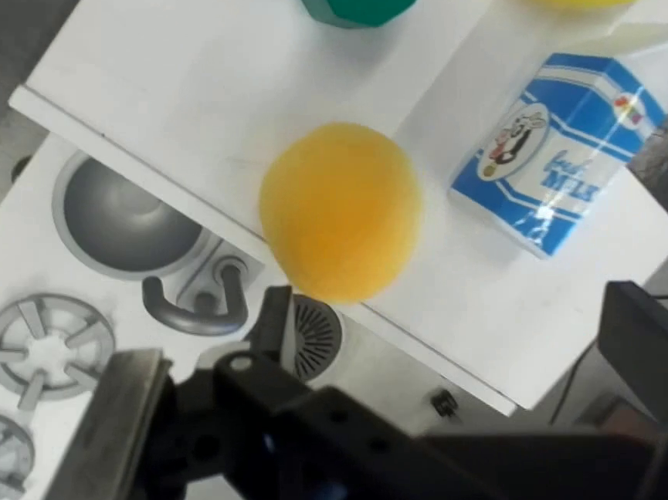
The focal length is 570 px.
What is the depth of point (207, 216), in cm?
23.7
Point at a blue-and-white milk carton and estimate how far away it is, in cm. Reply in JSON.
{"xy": [559, 153], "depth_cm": 22.1}
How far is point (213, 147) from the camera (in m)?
0.230
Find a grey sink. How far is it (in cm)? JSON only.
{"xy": [113, 200], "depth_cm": 63.0}
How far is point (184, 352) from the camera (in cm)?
67.1
